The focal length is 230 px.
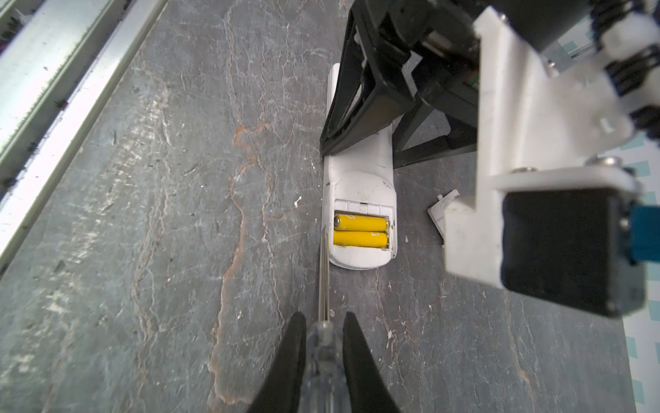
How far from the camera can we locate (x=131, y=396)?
0.11m

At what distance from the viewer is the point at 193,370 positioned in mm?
120

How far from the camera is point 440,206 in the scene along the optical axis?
0.732 feet

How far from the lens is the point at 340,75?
0.464 feet

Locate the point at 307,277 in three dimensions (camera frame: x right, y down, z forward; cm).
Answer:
(-1.2, 5.1, 15.6)

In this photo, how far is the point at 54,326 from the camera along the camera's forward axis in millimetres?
102

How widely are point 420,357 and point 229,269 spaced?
0.17m

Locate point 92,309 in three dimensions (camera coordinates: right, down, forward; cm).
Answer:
(-10.8, 4.9, 10.8)

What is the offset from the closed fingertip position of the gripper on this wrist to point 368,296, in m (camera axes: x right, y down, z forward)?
(0.034, 0.019, 0.080)

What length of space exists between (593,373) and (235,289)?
1.554 feet

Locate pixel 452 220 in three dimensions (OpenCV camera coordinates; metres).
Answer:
(0.051, 0.008, 0.091)

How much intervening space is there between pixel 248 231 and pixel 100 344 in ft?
0.26

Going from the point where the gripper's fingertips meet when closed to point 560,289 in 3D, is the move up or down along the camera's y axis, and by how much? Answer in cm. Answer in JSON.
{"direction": "up", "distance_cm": 2.6}

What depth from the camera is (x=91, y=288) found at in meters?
0.11

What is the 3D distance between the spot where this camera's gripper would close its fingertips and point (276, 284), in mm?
60

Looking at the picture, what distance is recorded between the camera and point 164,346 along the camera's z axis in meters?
0.12

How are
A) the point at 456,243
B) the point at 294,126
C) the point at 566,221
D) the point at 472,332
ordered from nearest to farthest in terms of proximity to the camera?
1. the point at 566,221
2. the point at 456,243
3. the point at 294,126
4. the point at 472,332

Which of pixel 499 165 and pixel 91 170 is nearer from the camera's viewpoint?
pixel 499 165

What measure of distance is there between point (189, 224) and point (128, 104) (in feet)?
0.23

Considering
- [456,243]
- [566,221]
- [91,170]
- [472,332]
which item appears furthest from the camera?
[472,332]

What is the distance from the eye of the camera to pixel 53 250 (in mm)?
105

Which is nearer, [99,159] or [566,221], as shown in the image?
[566,221]

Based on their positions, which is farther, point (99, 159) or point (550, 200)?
point (99, 159)

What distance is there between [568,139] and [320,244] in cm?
12.1

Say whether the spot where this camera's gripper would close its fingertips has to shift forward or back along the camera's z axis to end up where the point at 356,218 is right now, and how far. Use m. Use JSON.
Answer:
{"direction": "forward", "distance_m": 0.065}

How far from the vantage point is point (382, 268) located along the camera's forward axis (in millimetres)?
185

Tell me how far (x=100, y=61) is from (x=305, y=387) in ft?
0.59
